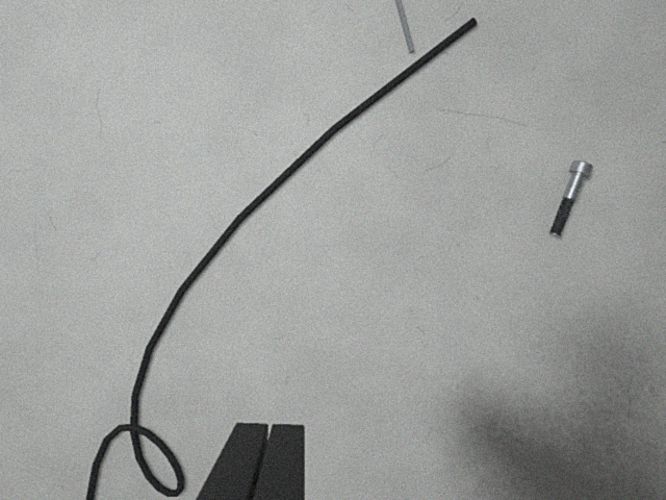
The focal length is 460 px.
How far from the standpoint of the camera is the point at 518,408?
1.019 ft

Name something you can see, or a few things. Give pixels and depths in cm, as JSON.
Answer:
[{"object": "bolt", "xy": [570, 195], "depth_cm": 28.5}, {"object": "hex key", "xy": [405, 26], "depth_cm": 27.9}]

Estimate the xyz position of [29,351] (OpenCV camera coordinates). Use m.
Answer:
(-0.198, 0.066, 0.303)

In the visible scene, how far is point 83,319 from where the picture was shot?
30.1cm

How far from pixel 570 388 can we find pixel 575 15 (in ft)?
0.779

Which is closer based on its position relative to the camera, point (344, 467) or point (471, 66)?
point (471, 66)

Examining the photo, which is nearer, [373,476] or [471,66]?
[471,66]

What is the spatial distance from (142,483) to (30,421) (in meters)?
0.085

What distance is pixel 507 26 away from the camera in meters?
0.283

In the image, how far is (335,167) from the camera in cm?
29.2

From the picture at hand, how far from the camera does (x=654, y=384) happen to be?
1.016ft

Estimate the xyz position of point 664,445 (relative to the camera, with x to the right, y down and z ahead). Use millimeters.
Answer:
(225, 133, 315)

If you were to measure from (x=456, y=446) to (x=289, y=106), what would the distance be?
0.249 meters

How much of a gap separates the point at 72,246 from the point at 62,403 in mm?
106

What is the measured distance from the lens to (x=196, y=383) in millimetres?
306

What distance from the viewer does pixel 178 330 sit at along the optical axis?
0.302 metres

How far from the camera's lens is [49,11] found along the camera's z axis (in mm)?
279
